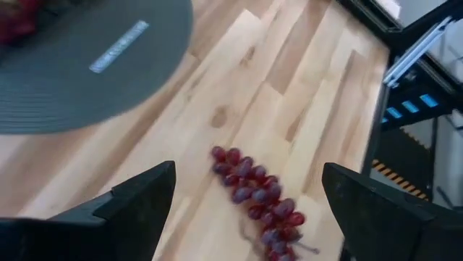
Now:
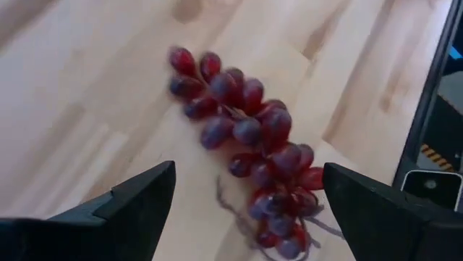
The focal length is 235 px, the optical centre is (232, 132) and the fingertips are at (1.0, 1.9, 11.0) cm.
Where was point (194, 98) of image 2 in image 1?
[226, 175]
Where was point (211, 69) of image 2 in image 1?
[235, 158]
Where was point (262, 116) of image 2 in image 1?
[266, 185]
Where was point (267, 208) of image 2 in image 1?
[272, 236]
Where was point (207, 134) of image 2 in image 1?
[235, 196]
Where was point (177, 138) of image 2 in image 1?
[217, 199]
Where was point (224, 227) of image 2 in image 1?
[246, 251]
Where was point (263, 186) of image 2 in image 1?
[268, 225]
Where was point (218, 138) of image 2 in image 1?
[242, 198]
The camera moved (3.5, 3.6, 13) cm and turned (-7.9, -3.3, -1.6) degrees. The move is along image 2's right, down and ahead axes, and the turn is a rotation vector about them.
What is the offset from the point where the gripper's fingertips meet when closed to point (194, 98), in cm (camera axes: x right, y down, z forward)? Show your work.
Match in image 1: (226, 175)
Lens distortion: small
Corrected for the turn = (226, 175) rotated by (7.9, 3.3, 1.6) degrees = (239, 142)
Shift in x = 239 - 194 = 45 px
Pixels from centre = 239 - 232 = 7 px
Depth = (focal length · move right - pixels from centre · move ahead) / shift = (235 · 3.5 - 7 · 13) / 45 = (822.5 - 91) / 45 = 731.5 / 45 = 16.3 cm
Right of the camera = (x - centre x) · depth / focal length = (194 - 232) · 16.3 / 235 = -2.6 cm
Down from the camera = (y - centre y) · depth / focal length = (98 - 132) · 16.3 / 235 = -2.4 cm
Offset = (right, down, depth) - fingertips = (-2.6, -2.4, 16.3) - (1.0, 1.9, 11.0) = (-3.6, -4.3, 5.3) cm
Would the fingertips close on that exact spot? no
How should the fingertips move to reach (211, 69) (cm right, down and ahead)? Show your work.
Match in image 1: (235, 158)
Lens distortion: small
Corrected for the turn = (235, 158) rotated by (7.9, 3.3, 1.6) degrees = (248, 126)
Shift in y = 126 - 69 = 57 px
Pixels from centre = 126 - 132 = -6 px
Depth = (focal length · move down - pixels from centre · move ahead) / shift = (235 · 3.6 - (-6) · 13) / 57 = (846 - (-78)) / 57 = 924 / 57 = 16.2 cm
Right of the camera = (x - centre x) · depth / focal length = (211 - 232) · 16.2 / 235 = -1.4 cm
Down from the camera = (y - centre y) · depth / focal length = (69 - 132) · 16.2 / 235 = -4.3 cm
Offset = (right, down, depth) - fingertips = (-1.4, -4.3, 16.2) - (1.0, 1.9, 11.0) = (-2.4, -6.2, 5.2) cm
Would the fingertips close on that exact spot? no
